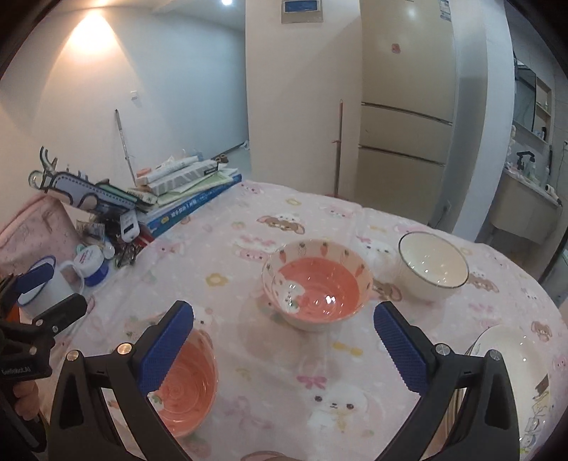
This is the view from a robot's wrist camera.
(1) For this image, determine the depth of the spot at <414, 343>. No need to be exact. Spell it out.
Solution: Seven centimetres.
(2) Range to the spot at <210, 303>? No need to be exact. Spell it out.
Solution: Twenty-seven centimetres.
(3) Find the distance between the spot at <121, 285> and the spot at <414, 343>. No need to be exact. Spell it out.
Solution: Thirty-eight centimetres.
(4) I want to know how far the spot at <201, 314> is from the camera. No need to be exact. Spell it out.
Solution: Twenty-five centimetres.
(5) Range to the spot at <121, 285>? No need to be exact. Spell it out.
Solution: Twenty-seven centimetres.
